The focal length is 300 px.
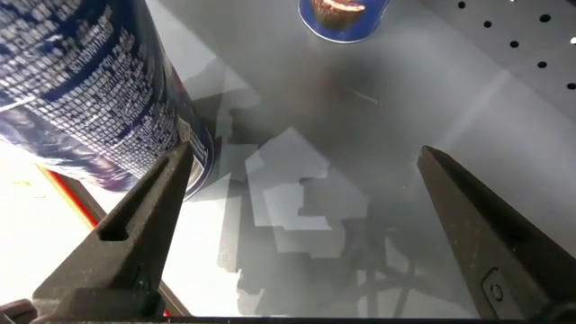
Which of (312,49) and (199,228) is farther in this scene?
(312,49)

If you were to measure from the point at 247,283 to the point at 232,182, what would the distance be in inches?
2.46

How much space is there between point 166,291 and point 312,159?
0.390ft

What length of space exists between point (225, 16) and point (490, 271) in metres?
0.241

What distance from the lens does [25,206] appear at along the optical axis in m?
0.182

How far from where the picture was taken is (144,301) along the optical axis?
0.211 ft

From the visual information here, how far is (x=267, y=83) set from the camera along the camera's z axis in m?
0.220

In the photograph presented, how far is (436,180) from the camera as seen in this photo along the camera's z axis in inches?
4.13

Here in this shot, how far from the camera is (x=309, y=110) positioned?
0.215 meters

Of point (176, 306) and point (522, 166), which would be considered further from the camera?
point (522, 166)

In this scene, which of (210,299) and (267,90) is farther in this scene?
(267,90)

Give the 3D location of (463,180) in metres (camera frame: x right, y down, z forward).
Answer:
(0.056, 0.007, 0.094)

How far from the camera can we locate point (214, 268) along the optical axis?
17.1 cm

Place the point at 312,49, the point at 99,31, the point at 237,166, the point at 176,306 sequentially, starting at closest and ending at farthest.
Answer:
1. the point at 99,31
2. the point at 176,306
3. the point at 237,166
4. the point at 312,49

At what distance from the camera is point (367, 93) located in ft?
0.740

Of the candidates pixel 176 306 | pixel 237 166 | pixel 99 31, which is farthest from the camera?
pixel 237 166

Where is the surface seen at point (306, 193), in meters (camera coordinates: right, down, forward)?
(0.012, 0.022, 0.193)

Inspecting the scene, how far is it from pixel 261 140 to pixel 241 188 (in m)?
0.036

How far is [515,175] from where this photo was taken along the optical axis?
21.4 centimetres

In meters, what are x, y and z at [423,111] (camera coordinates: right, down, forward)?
(0.103, -0.037, 0.225)

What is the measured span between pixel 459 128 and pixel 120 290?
236 millimetres

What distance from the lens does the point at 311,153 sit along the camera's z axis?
20.4 centimetres

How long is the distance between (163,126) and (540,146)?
0.871ft
